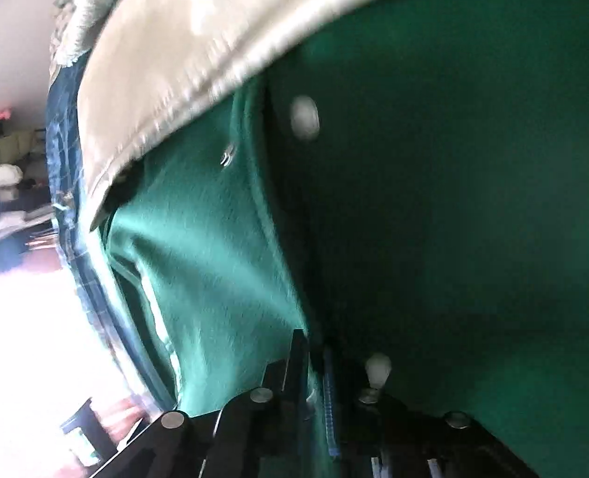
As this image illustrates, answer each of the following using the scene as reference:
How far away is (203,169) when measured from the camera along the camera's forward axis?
0.139 metres

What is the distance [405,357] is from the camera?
0.345ft

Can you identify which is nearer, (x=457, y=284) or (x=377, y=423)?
(x=377, y=423)

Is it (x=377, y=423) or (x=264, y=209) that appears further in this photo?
(x=264, y=209)

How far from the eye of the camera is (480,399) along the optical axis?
0.290 ft

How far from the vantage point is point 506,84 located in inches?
2.66

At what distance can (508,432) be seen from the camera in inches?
3.14

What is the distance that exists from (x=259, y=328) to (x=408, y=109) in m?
0.119

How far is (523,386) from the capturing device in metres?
0.078

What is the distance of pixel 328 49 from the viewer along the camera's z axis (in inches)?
3.74

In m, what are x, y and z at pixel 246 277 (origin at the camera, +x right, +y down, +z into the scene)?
(-0.023, 0.019, 0.138)

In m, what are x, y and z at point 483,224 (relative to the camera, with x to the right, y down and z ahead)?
(0.063, -0.006, 0.082)

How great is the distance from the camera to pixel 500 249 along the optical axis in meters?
0.080

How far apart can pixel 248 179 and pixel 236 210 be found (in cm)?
1.6

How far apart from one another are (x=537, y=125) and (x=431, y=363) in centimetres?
9.9

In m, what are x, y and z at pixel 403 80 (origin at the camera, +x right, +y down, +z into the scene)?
(0.036, -0.056, 0.085)

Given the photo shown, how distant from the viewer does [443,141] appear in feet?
0.277

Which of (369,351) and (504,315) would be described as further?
(369,351)

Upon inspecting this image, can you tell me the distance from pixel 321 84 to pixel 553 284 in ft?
0.374

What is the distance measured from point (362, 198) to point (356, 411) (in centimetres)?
7.3

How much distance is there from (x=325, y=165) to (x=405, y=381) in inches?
3.76
